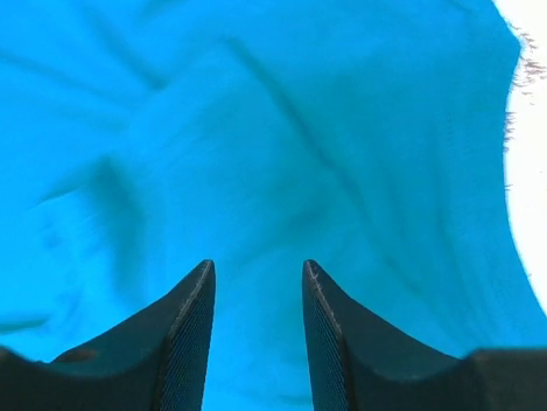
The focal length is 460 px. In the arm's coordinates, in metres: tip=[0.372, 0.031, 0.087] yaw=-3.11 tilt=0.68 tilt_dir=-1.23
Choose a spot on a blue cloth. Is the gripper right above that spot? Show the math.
Blue cloth: at (127, 103)
Where the gripper would land: (297, 215)
Error right in the image: about -0.085 m
Error up in the image: about 0.053 m
Image right, in the arm's axes = (cos(yaw), sin(yaw)) = (cos(-3.11), sin(-3.11)) = (-1.000, -0.032)
Image up, in the arm's axes = (-sin(yaw), cos(yaw)) = (0.032, -1.000)
Move = error right * image right + error up * image up = -0.085 * (-1.000, -0.032) + 0.053 * (0.032, -1.000) = (0.087, -0.050) m
Goal = tip + move = (0.372, 0.031) + (0.087, -0.050) = (0.459, -0.019) m
Length of the move = sqrt(0.087^2 + (-0.050)^2) = 0.100 m
Lined up (within 0.02 m)? 0.100 >= 0.02, so no
